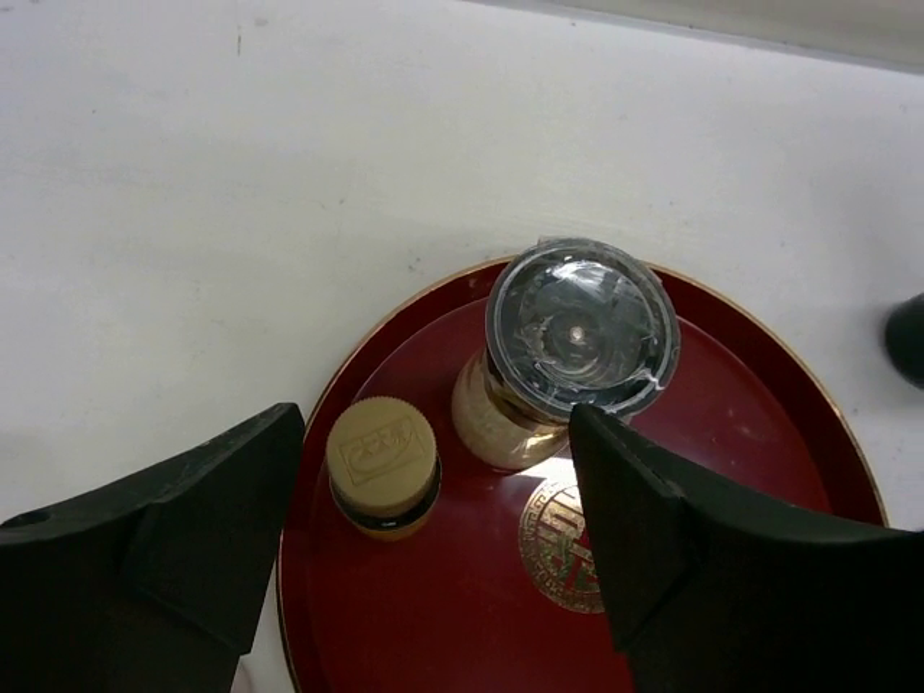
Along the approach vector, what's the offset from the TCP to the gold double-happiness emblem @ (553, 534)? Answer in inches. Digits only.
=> 1.1
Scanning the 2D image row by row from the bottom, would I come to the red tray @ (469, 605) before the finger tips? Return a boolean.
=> True
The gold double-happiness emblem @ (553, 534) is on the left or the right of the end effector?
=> right
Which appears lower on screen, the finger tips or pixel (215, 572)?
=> Pixel (215, 572)
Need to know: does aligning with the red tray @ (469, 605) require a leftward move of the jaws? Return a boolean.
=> False
